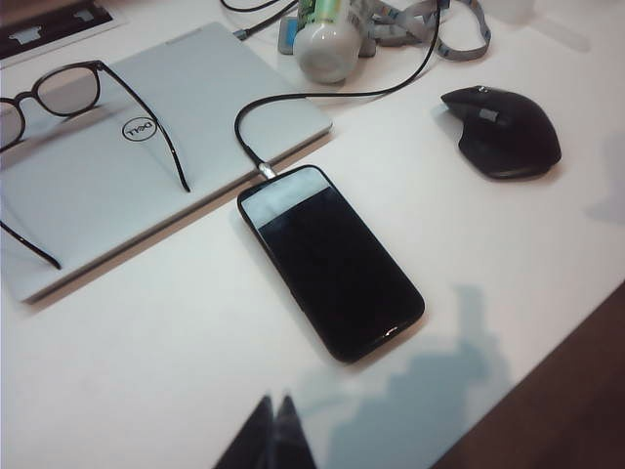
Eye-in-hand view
The spot at 231,57 or the black phone @ 329,258, farther from camera? Use a full sentence.
As for the spot at 231,57 and the black phone @ 329,258, the farther away is the spot at 231,57.
What's the depth to the bench @ 508,245, in cm? Roughly is fine. Use a full sentence.
The bench @ 508,245 has a depth from the camera of 37 centimeters.
distance from the charger plug @ 269,171 to the bench @ 508,245, in cm? Roughly is fine. Use a full sentence.
The charger plug @ 269,171 and the bench @ 508,245 are 21 centimeters apart.
In this image, is the charger plug @ 269,171 over 20 centimeters away from the camera?
yes
Is the spot at 113,183 at a shallower depth than the spot at 317,429?
no
